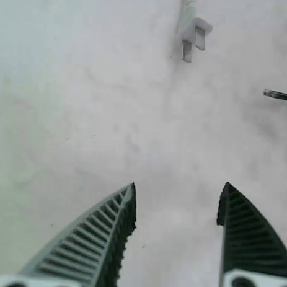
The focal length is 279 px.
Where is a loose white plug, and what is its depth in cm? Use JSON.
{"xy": [193, 32], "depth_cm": 16.3}
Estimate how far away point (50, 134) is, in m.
0.18
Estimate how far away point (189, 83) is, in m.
0.17
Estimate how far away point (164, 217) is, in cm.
15.9
